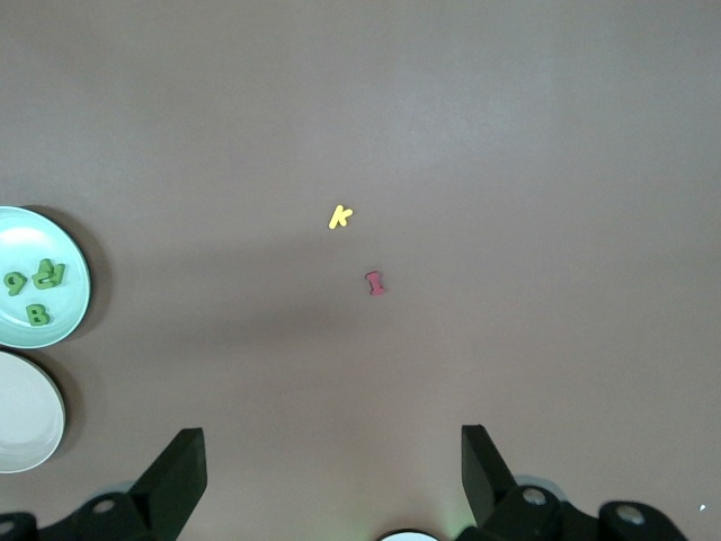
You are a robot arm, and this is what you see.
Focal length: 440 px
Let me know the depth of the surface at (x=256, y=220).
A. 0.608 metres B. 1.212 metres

A

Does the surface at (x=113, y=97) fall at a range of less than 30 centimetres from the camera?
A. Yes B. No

B

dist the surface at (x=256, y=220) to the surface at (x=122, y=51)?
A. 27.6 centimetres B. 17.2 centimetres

A

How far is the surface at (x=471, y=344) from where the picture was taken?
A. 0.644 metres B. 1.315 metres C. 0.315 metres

A

